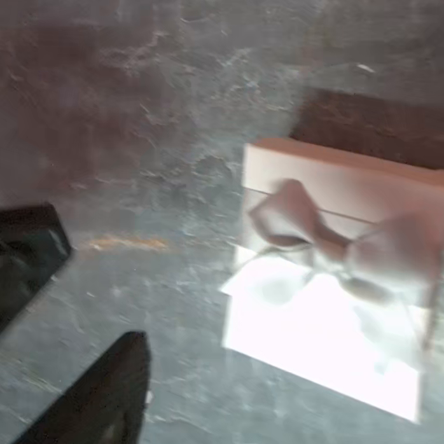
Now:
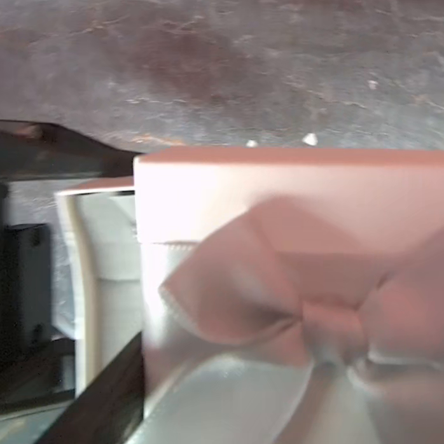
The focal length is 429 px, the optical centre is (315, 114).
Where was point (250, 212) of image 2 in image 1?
moved
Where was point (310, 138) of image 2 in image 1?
hidden
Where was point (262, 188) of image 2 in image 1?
moved
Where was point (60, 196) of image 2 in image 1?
moved
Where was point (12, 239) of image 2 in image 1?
moved
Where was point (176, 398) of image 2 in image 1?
moved
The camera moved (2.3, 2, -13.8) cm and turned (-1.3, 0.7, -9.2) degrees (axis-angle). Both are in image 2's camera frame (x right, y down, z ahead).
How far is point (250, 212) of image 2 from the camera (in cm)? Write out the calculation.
Match in image 1: it moved, so can't triangulate
Depth by eye: about 7.4 cm
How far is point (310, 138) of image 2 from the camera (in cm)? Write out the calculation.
Match in image 1: hidden, so can't triangulate
Depth by eye: about 31.6 cm
